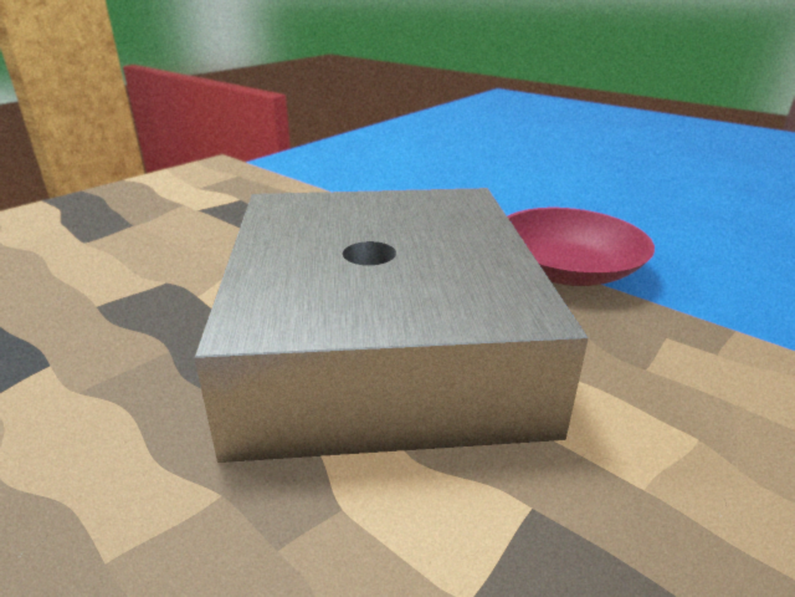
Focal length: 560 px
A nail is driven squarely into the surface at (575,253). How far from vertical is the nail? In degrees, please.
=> 1
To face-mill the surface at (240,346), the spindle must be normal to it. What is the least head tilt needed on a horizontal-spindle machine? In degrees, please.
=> 90
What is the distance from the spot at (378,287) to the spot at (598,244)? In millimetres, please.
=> 199
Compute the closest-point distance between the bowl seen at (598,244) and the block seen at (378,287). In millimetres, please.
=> 6
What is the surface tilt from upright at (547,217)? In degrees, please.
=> 32
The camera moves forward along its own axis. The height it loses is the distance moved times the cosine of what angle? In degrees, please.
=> 59
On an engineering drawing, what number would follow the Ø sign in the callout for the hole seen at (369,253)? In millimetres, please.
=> 25
